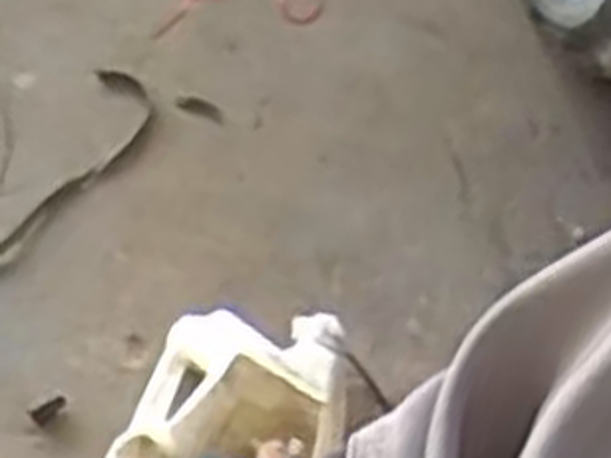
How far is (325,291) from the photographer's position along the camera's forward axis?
164.7 cm

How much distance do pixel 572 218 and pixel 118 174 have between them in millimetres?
514

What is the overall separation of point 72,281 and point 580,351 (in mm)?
1313

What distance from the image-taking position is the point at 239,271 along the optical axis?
163.6cm

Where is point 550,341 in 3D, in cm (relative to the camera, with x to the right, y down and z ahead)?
(5.3, 2.5, 33.1)

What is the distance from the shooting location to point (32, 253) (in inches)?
63.41

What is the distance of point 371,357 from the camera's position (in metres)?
1.552

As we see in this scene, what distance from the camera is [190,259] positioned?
1.628m

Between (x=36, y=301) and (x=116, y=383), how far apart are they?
128 millimetres

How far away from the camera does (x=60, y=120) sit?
1.687 m

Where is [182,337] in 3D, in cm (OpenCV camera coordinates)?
(-12.6, 11.0, 151.3)

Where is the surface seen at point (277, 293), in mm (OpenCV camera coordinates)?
(-31, 71, 1633)

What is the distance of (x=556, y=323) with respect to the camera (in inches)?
13.00

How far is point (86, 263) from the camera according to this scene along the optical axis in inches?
63.41

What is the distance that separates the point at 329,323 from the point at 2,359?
0.344 metres

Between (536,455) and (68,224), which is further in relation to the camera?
(68,224)

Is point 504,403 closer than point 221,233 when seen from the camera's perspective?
Yes

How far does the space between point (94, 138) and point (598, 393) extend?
139.6 cm

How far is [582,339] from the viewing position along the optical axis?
1.076ft

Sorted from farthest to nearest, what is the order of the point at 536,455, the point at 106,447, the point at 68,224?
the point at 68,224
the point at 106,447
the point at 536,455

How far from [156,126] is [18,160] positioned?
6.50 inches

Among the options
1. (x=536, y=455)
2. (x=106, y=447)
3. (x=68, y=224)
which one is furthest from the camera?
(x=68, y=224)

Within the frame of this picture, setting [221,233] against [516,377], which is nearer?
[516,377]
